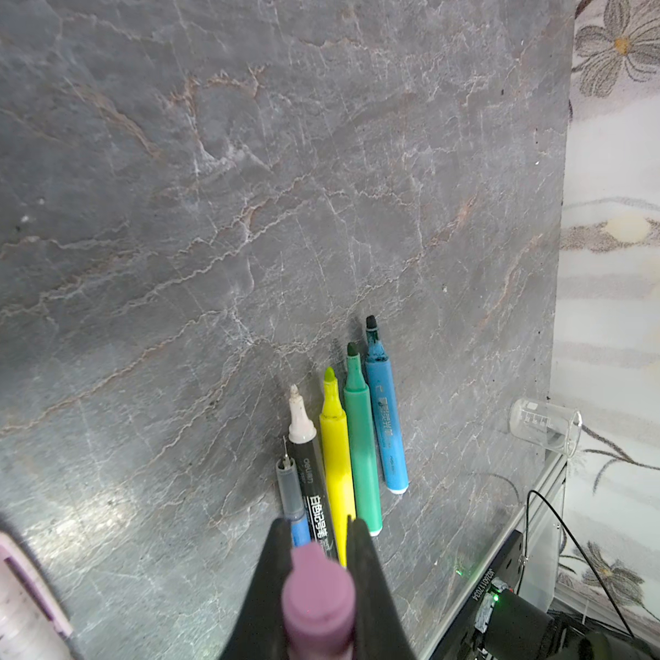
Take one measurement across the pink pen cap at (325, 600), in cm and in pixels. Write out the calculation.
Actual span ≈ 1.2 cm
Edges: (281, 600), (355, 600)
Span in pixels = 355 - 281 = 74 px
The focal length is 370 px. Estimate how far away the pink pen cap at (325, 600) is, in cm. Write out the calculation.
Distance from the camera = focal length * actual span / span in pixels = 370 * 1.2 / 74 = 6.0 cm
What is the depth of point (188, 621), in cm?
16.6
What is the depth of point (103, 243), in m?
0.12
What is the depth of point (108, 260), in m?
0.13
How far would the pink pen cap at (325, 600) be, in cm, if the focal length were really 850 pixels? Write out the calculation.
Distance from the camera = focal length * actual span / span in pixels = 850 * 1.2 / 74 = 13.8 cm
